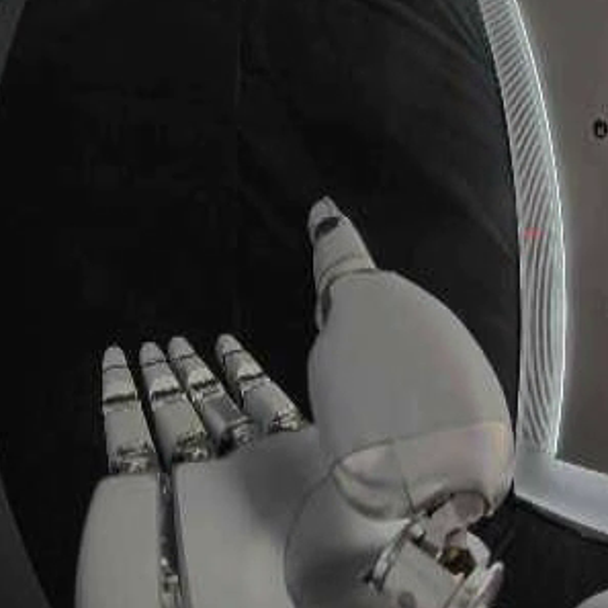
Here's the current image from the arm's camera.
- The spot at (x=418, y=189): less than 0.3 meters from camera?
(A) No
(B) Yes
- (A) No
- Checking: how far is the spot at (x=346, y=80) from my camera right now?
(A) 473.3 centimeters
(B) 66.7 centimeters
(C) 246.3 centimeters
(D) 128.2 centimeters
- (B) 66.7 centimeters
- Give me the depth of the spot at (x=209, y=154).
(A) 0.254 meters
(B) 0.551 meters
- (B) 0.551 meters
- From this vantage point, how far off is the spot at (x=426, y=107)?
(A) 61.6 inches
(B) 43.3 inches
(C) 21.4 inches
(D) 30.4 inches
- (D) 30.4 inches
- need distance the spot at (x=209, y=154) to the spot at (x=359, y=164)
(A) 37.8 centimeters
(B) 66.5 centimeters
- (A) 37.8 centimeters
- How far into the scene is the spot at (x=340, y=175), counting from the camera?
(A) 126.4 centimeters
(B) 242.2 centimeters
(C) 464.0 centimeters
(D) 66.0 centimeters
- (D) 66.0 centimeters
